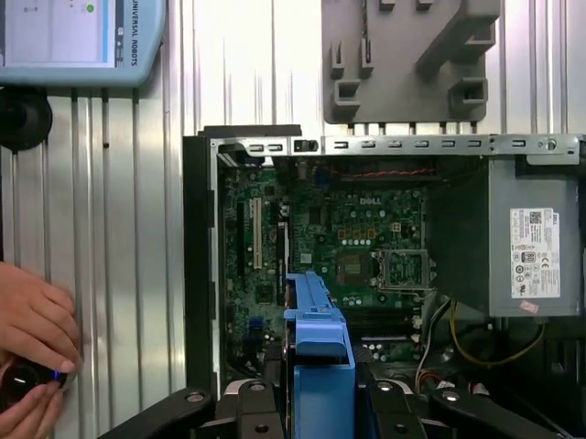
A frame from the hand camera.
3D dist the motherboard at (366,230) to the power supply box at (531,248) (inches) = 7
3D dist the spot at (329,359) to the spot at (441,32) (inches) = 15
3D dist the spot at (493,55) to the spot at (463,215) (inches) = 10
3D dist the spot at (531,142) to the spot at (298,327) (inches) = 11
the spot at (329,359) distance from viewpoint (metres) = 0.13
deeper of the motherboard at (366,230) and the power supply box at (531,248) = motherboard
